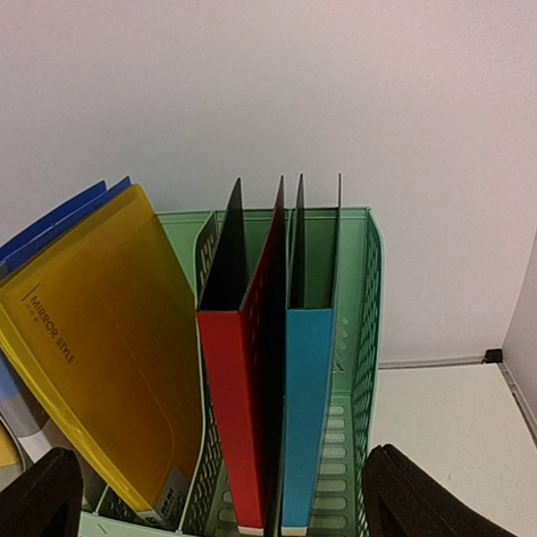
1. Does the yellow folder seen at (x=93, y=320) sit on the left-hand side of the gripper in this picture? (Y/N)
Y
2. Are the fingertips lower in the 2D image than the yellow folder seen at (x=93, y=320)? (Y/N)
Y
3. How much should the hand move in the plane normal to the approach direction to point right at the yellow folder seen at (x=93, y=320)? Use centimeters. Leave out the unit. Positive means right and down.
-10, 7
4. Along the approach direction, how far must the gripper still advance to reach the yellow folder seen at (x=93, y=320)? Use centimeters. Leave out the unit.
18
